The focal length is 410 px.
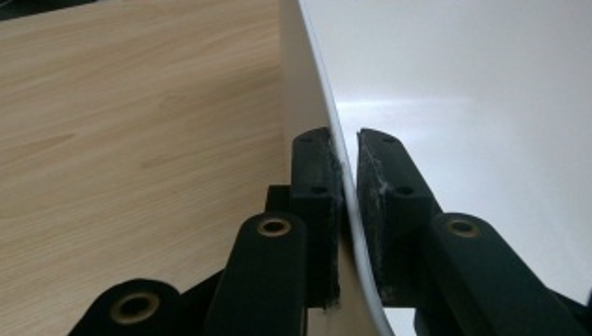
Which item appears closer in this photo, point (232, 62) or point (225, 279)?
point (225, 279)

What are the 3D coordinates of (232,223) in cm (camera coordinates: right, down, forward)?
(-3.8, 3.3, 25.0)

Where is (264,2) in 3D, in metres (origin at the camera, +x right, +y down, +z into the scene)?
(-0.034, -0.180, 0.434)

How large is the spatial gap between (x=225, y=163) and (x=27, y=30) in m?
0.267

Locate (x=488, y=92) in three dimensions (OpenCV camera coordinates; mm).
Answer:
(146, -57, 300)

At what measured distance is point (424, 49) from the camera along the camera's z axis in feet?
0.957

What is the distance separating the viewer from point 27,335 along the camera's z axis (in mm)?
206

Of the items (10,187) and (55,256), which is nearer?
(55,256)

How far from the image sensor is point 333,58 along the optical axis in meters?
0.291

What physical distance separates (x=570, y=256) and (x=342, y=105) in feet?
0.580

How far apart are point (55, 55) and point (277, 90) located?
0.204 metres

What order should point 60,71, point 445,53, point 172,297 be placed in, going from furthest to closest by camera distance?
point 60,71 > point 445,53 > point 172,297

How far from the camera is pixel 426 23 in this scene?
28.2 cm

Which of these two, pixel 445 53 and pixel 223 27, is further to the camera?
pixel 223 27

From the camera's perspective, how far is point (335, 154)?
95 millimetres

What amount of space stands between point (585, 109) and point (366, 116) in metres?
0.138

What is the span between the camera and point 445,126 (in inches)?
11.78

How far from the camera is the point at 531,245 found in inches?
9.25

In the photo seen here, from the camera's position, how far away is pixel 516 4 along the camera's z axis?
0.267 m

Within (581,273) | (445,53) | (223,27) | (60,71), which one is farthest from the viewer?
(223,27)

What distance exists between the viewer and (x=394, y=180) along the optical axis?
0.263ft

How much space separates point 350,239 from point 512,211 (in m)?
0.210

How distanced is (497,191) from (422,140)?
0.060 metres
